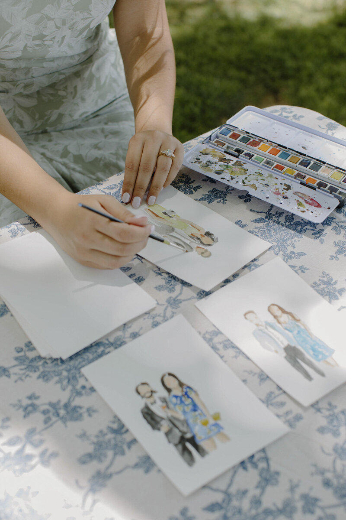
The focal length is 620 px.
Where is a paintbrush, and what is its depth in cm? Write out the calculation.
Location: (150, 235)
Opposite edges: (78, 204), (186, 250)
Span in the image = sqrt((186 - 78)**2 + (250 - 204)**2) = 117 px
True span ~ 13.5 cm
Distance = focal length * true span / span in the image = 620 * 13.5 / 117 = 71.5 cm
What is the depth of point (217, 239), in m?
0.735
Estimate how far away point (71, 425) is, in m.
0.576
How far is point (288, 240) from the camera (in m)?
0.744
